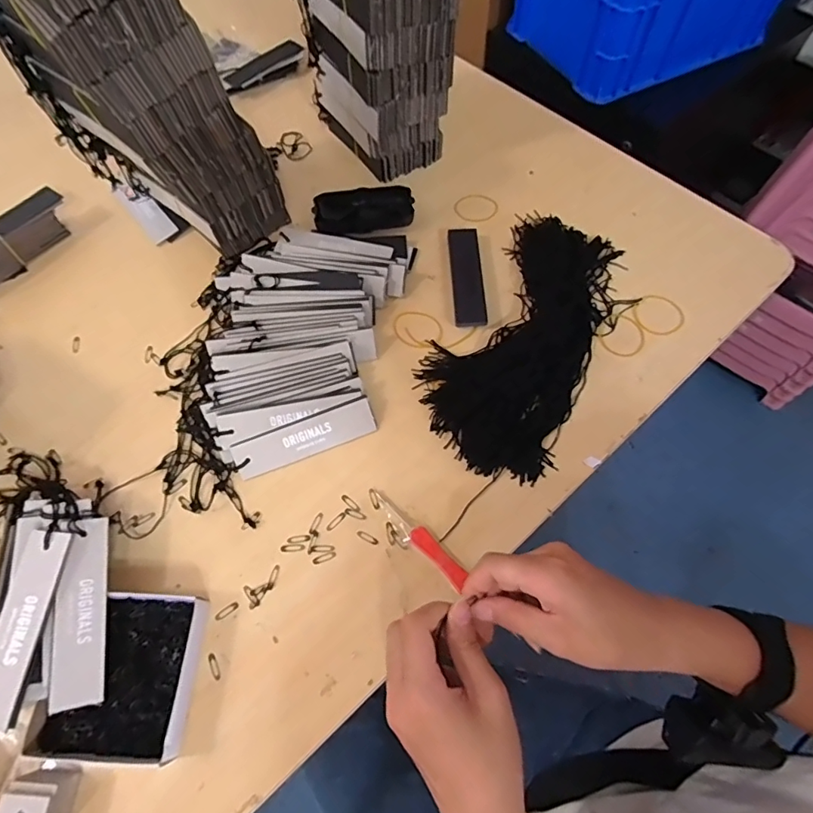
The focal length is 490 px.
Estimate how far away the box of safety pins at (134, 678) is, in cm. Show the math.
Edges: (132, 593), (97, 763)
Actual span ~ 12.5 cm
Span in pixels = sqrt((132 - 97)**2 + (763 - 593)**2) = 174 px
Distance = focal length * actual span / span in pixels = 490 * 12.5 / 174 = 35.2 cm
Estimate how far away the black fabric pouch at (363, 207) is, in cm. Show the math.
Edges: (313, 214), (414, 201)
Actual span ~ 11.6 cm
Span in pixels = sqrt((414 - 313)**2 + (214 - 201)**2) = 102 px
Distance = focal length * actual span / span in pixels = 490 * 11.6 / 102 = 55.7 cm
